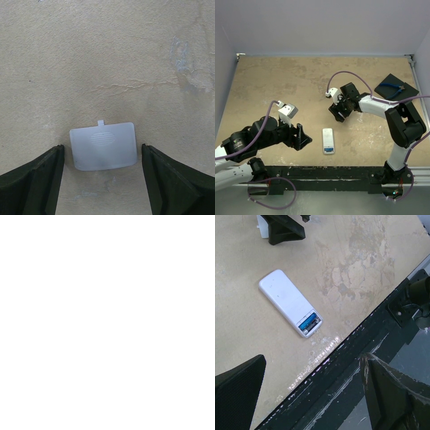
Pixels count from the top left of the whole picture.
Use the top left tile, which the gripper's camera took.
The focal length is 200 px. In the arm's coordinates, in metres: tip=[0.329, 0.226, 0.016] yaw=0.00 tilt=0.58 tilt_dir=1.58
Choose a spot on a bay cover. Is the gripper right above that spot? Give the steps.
Bay cover: at (103, 146)
Going straight down, the gripper lands at: (103, 144)
Error right in the image ≈ 0.000 m
Error up in the image ≈ 0.000 m
Image right, in the arm's axes = (cos(yaw), sin(yaw)) = (cos(0.00), sin(0.00)) = (1.000, 0.000)
Image up, in the arm's axes = (-sin(yaw), cos(yaw)) = (0.000, 1.000)
Move = error right * image right + error up * image up = 0.000 * (1.000, 0.000) + 0.000 * (0.000, 1.000) = (0.000, 0.000) m
New position = tip + move = (0.329, 0.226) + (0.000, 0.000) = (0.329, 0.226) m
Length of the move = sqrt(0.000^2 + 0.000^2) = 0.000 m
Lined up (within 0.02 m)? 0.000 < 0.02, so yes
